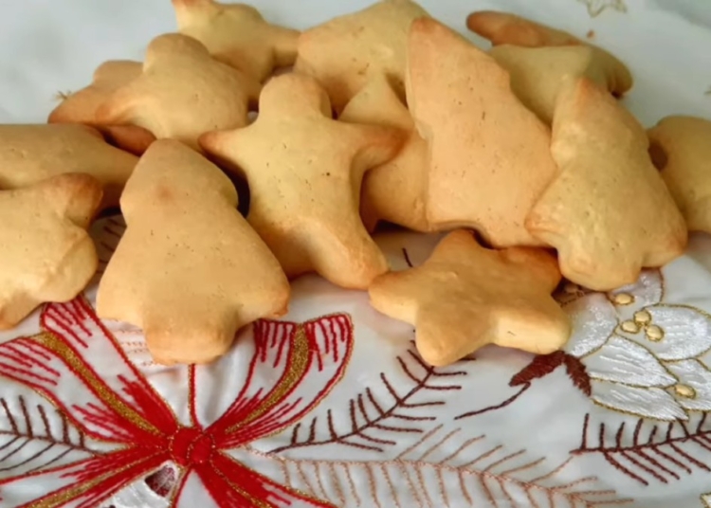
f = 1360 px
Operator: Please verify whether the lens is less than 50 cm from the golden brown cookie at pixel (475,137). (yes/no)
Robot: Yes
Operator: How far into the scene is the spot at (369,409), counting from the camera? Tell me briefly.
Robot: Relative to the camera, the spot at (369,409) sits at a depth of 38.4 cm.
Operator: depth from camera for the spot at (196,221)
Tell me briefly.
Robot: The spot at (196,221) lies at roughly 40.3 cm from the camera.
